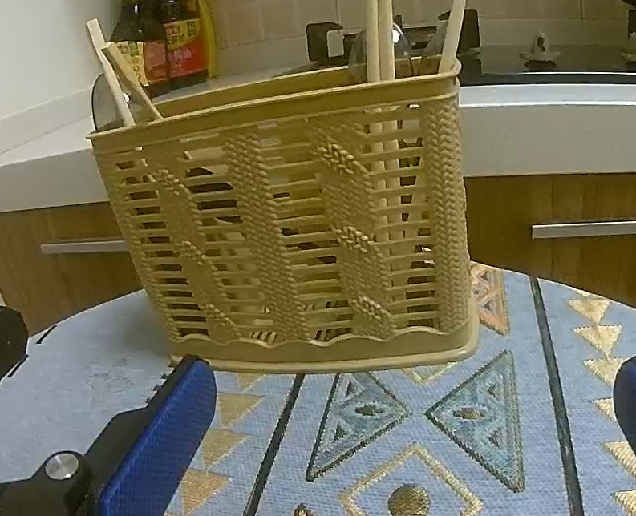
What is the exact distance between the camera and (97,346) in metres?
0.33

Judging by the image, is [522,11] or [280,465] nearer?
[280,465]

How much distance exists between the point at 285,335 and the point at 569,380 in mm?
144

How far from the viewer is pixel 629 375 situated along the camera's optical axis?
3.59 inches

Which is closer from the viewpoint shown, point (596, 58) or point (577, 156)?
point (577, 156)

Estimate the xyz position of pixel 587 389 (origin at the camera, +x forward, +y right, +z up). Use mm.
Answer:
(200, 123, -64)

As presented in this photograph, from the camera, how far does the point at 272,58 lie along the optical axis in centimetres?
89.2

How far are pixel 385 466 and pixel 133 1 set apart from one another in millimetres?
770

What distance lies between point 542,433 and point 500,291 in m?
0.11

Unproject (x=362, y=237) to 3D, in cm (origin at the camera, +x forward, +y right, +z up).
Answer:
(21.7, 2.0, 0.9)

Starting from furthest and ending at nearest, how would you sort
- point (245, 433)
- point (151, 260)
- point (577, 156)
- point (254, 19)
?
point (254, 19) > point (577, 156) > point (151, 260) > point (245, 433)

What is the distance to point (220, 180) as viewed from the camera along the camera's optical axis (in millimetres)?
218

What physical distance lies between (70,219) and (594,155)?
1.502ft

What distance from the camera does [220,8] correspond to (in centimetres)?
87.1

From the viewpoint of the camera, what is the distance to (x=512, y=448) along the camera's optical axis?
0.608 feet

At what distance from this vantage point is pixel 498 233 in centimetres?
33.8

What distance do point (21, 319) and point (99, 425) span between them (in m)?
0.13

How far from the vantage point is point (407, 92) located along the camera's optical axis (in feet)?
0.60

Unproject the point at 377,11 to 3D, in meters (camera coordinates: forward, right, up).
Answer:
(0.199, 0.023, 0.109)

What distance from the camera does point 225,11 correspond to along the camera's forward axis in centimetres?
87.2

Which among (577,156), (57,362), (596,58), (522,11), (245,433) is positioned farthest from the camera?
(522,11)

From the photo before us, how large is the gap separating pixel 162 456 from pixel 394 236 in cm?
15.0

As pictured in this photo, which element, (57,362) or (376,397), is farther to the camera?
(57,362)
